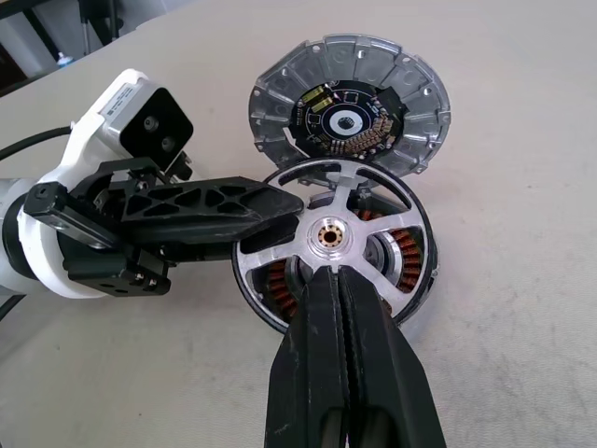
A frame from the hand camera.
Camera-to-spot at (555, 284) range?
Around 17.4 cm.
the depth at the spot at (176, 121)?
Around 19.5 cm.
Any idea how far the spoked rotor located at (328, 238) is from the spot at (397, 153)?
Around 7.3 cm.
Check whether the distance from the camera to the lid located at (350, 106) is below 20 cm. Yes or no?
Yes.
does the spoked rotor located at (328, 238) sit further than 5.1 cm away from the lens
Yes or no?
Yes.
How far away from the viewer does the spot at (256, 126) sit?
Around 16.7 cm.
